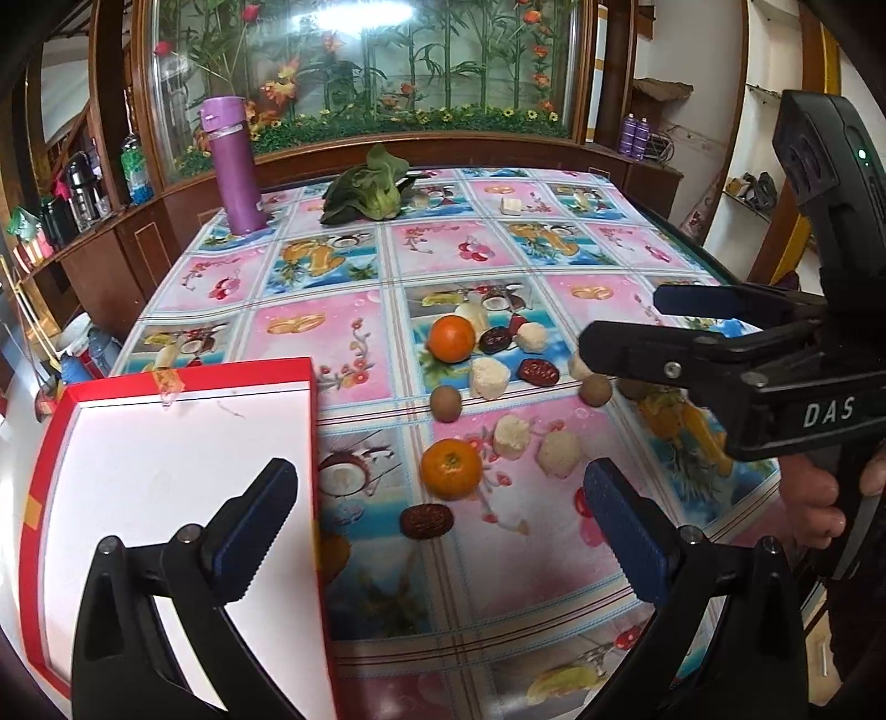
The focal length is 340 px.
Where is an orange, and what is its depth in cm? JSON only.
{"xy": [450, 463], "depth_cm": 16.5}
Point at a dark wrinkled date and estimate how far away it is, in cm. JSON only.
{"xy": [426, 521], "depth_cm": 15.6}
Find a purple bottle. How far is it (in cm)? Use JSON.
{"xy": [222, 116], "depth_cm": 28.7}
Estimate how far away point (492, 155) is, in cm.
115.8
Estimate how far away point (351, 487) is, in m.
0.18
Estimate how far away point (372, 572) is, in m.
0.15
